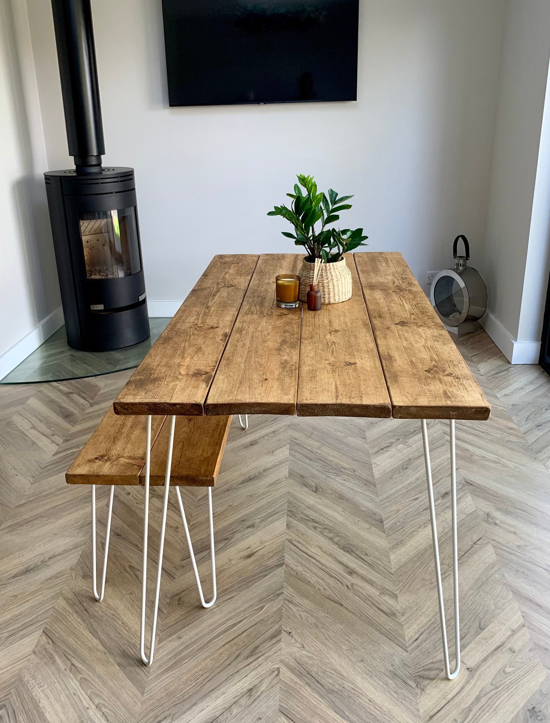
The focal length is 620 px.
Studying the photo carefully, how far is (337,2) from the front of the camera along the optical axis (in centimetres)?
356

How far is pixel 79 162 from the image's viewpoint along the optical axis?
344 cm

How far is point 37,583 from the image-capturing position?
6.26 ft

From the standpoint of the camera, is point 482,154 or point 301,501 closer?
point 301,501

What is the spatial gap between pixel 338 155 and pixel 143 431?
2.68m

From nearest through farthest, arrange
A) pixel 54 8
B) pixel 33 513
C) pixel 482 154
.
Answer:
pixel 33 513, pixel 54 8, pixel 482 154

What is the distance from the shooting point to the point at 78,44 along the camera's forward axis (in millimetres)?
3223

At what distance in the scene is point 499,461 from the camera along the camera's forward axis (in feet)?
8.20

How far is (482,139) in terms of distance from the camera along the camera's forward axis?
12.6 feet

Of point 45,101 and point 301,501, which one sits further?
point 45,101

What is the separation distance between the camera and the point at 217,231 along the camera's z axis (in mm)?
4109

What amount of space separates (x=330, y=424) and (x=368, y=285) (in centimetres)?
78

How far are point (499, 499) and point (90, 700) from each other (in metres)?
1.49

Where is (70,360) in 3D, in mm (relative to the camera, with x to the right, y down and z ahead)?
(-1171, -3, 3582)

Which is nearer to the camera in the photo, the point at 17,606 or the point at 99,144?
the point at 17,606

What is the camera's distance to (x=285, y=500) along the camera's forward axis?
227 cm

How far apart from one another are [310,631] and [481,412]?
80 centimetres

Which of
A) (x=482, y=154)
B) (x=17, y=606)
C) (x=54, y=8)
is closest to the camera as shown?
(x=17, y=606)

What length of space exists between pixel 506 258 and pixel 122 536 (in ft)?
8.63

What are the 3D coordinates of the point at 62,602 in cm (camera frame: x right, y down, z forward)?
(-62, 71, 184)

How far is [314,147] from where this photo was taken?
389cm

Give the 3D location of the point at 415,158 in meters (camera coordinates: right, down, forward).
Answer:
(0.87, -1.26, 3.89)

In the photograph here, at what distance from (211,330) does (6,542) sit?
102cm
